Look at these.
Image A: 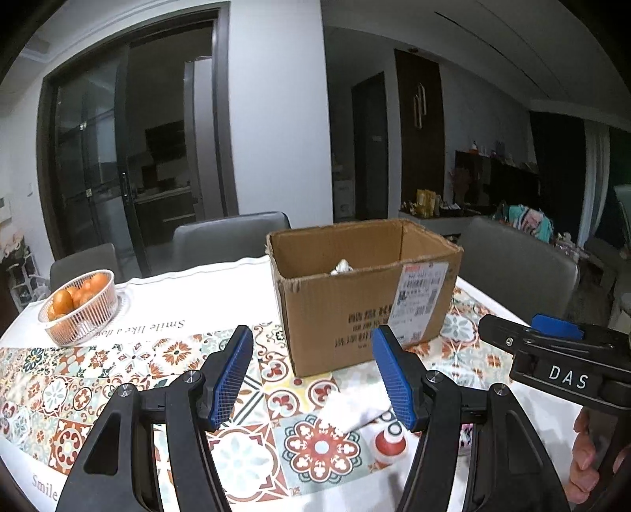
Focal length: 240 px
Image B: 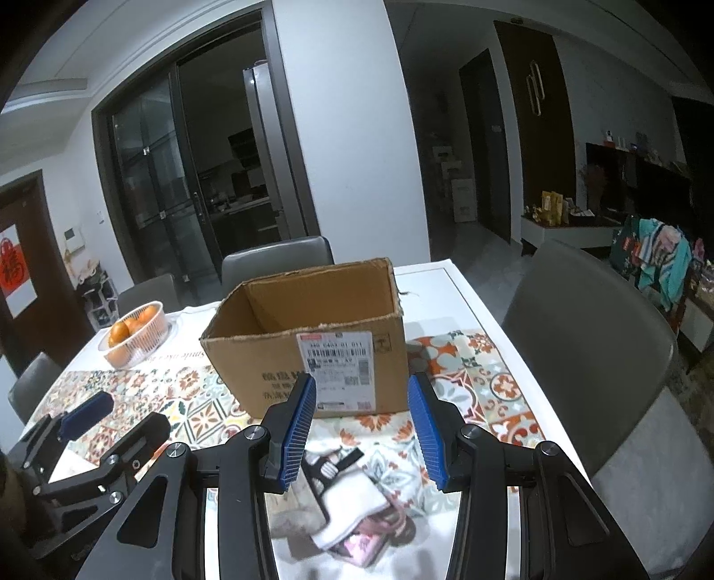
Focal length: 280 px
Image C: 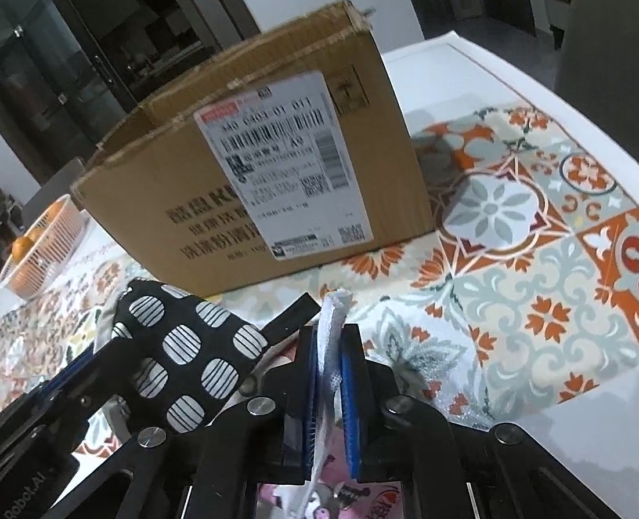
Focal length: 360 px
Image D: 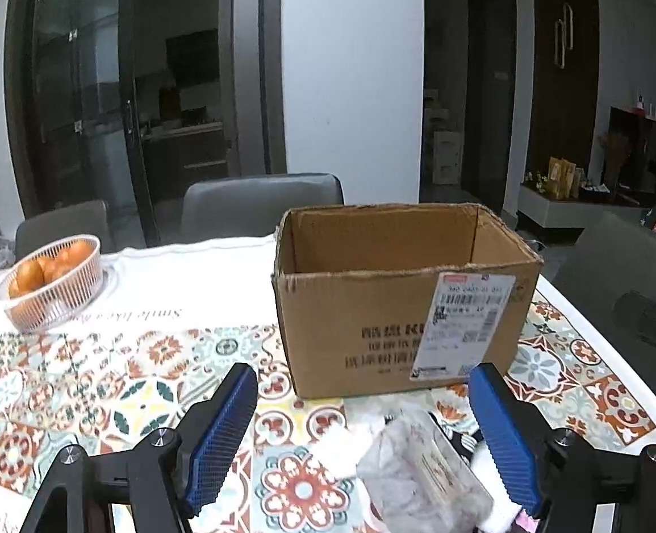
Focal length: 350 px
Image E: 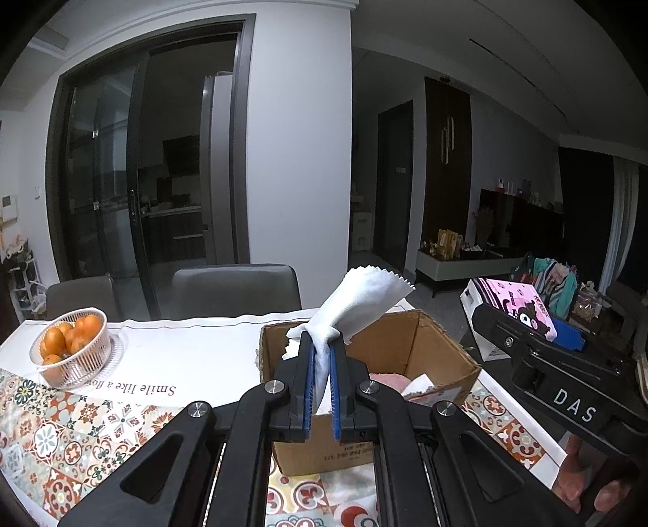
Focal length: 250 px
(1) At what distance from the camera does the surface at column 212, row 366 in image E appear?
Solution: Estimated at 44 cm.
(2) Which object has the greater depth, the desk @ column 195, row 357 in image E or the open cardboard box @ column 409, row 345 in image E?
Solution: It's the desk.
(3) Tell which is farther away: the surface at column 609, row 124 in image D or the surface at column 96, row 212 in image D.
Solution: The farther one is the surface at column 609, row 124 in image D.
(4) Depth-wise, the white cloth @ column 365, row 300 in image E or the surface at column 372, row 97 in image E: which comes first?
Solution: The white cloth @ column 365, row 300 in image E, I think.
